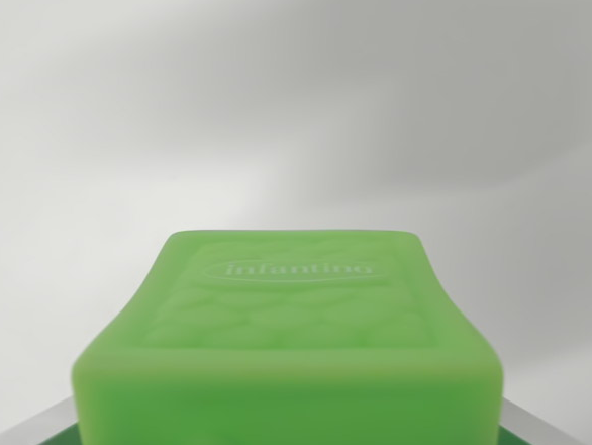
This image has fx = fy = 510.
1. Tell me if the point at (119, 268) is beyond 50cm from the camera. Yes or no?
No.
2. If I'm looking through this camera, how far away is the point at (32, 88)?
Approximately 0.211m.
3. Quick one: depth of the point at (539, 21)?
That's 0.197m.
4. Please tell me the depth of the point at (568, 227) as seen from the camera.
It's 0.221m away.
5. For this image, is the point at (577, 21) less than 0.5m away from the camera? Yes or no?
Yes.
